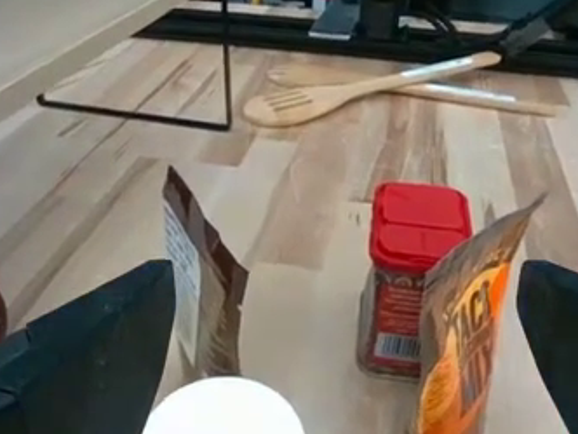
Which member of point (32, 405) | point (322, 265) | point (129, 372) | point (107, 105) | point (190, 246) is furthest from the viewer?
point (107, 105)

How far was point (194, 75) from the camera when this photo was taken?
2.054ft

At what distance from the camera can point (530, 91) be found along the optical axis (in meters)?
0.61

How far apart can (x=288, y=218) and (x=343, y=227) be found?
4.1 centimetres

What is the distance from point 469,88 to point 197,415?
1.775 feet

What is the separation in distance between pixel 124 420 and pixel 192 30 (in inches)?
27.35

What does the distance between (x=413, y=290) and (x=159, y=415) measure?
14.3 centimetres

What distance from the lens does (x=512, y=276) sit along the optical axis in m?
0.36

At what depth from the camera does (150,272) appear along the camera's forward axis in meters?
0.10

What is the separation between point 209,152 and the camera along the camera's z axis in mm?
487

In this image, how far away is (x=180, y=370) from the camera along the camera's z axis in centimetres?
29.6

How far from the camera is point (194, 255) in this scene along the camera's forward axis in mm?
216

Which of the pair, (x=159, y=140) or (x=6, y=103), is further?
(x=159, y=140)

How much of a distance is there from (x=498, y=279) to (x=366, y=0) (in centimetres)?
51.2

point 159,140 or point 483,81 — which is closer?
point 159,140

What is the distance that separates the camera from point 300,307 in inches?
13.31

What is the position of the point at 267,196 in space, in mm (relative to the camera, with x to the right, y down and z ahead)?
(-17, -17, 436)

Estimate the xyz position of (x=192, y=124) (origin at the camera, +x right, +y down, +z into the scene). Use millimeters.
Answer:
(-91, -87, 526)

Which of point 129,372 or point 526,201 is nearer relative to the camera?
point 129,372

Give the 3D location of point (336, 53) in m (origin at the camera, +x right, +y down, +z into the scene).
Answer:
(0.058, -0.200, 0.679)

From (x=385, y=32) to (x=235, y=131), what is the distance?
0.854 feet

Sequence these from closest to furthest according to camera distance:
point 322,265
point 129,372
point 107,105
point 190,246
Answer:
point 129,372, point 190,246, point 322,265, point 107,105

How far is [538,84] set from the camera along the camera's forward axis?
2.050ft
